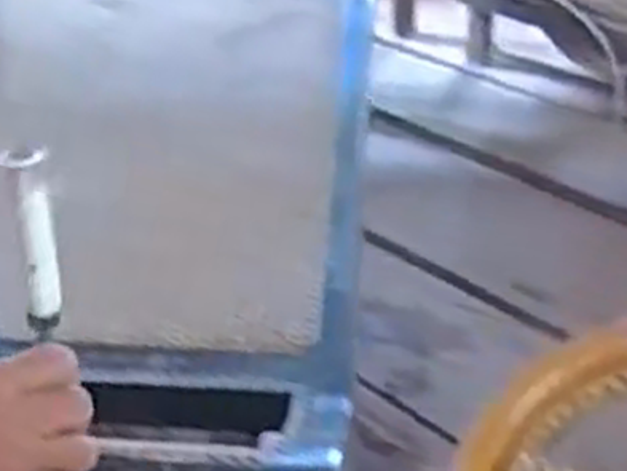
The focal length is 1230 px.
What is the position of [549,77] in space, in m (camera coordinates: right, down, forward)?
(0.439, -0.294, 2.385)

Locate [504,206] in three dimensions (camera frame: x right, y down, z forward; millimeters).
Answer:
(316, -46, 2100)

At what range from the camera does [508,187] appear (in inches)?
83.84

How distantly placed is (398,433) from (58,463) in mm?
860

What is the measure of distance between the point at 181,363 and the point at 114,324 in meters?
0.219

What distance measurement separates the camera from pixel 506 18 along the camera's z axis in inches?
96.62

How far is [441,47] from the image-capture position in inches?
107.60

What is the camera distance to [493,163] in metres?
2.157

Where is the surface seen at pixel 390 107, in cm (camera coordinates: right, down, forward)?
(13.7, -23.2, 229.2)

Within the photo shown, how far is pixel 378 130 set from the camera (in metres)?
2.221

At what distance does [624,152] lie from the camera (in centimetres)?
199.8

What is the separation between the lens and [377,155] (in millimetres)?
2183

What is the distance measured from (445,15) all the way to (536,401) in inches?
78.87

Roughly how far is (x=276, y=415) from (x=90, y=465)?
332mm

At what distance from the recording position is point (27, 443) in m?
0.660

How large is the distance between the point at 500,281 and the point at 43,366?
4.487ft

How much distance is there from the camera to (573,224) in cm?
204.0

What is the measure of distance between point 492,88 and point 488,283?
0.557 m
